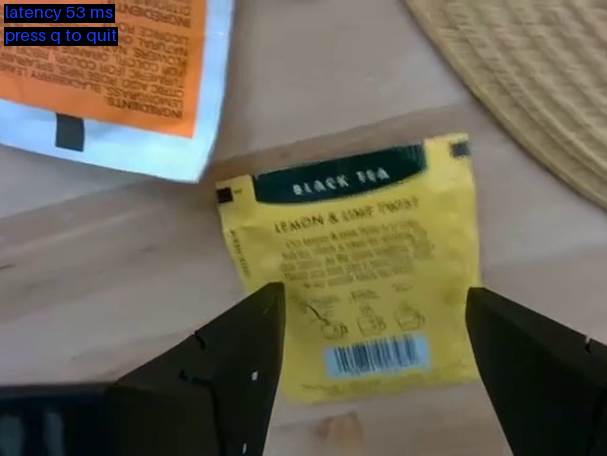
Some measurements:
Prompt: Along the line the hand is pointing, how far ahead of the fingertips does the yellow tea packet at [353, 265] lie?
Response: 0.6 cm.

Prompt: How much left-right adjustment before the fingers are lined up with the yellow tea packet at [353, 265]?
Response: Left: 0.8 cm.

